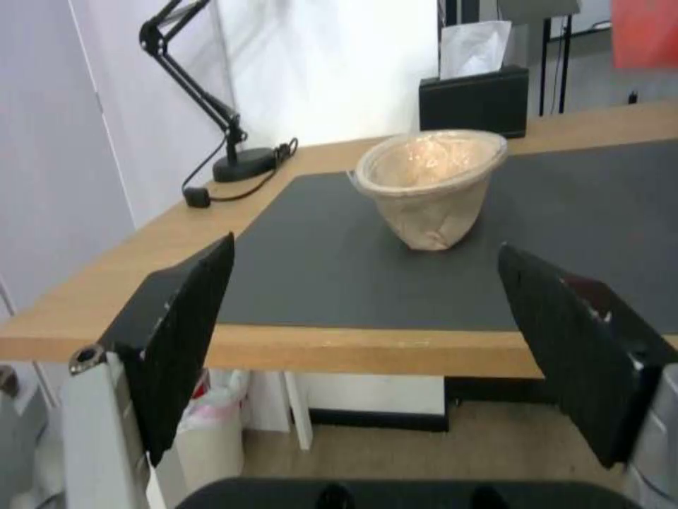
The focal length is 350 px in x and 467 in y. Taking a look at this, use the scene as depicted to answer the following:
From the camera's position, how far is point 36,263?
81.8 cm

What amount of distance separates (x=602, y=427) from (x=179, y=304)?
0.361ft

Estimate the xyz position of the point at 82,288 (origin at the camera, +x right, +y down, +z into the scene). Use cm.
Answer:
(-33.3, 3.0, 44.1)

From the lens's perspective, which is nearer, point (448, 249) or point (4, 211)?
point (448, 249)

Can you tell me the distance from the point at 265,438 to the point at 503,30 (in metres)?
1.177

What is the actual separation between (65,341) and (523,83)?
746 millimetres

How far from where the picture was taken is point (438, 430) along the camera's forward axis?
3.781 feet

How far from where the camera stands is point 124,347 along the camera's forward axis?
7.8 centimetres

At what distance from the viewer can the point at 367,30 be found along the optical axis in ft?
2.578

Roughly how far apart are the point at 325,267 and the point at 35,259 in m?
0.838

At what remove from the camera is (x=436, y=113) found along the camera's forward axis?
2.168ft

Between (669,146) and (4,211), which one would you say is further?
(4,211)

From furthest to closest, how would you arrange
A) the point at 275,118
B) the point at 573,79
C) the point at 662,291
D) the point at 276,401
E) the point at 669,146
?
the point at 573,79, the point at 276,401, the point at 275,118, the point at 669,146, the point at 662,291

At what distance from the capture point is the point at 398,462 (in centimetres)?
109.6

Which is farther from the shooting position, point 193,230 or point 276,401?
point 276,401

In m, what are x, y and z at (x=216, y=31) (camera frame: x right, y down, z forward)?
(-0.299, -0.415, 0.833)

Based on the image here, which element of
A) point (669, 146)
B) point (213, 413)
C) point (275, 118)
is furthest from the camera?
point (213, 413)

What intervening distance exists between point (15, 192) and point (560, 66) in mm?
2874

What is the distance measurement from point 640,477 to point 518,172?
18.97 inches

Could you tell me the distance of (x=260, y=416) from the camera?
126.4cm

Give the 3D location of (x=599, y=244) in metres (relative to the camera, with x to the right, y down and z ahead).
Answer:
(0.251, -0.009, 0.326)

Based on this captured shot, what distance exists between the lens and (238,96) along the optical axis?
34.98 inches

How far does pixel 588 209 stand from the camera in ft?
1.244
